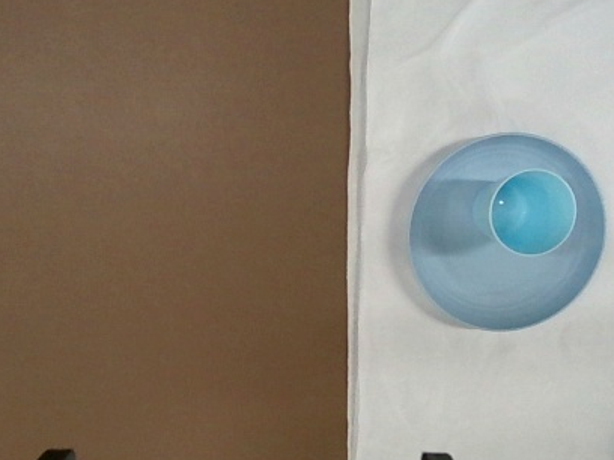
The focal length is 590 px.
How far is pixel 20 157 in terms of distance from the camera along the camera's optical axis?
579 mm

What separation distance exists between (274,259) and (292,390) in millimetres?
143

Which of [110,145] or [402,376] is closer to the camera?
[110,145]

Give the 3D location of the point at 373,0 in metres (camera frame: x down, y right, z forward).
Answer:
(-0.222, 0.064, 0.581)

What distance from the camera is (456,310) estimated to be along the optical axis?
0.606 m

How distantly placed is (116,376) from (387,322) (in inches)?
11.54

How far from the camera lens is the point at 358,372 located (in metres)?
0.617

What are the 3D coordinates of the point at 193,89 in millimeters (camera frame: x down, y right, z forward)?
(-138, -113, 581)

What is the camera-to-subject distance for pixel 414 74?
1.934 ft

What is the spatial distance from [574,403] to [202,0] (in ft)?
1.872

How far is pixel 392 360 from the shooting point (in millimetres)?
617

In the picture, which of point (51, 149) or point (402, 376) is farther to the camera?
point (402, 376)

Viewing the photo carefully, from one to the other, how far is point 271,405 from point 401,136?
0.312 meters

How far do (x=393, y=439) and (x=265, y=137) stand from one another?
0.350 meters

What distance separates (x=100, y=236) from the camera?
0.590 meters

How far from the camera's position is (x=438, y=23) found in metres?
0.586

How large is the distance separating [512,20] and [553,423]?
1.392 ft

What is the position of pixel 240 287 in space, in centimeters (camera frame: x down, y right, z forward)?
(6.1, -7.0, 60.3)

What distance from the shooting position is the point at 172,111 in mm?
582

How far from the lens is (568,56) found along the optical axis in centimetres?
59.5
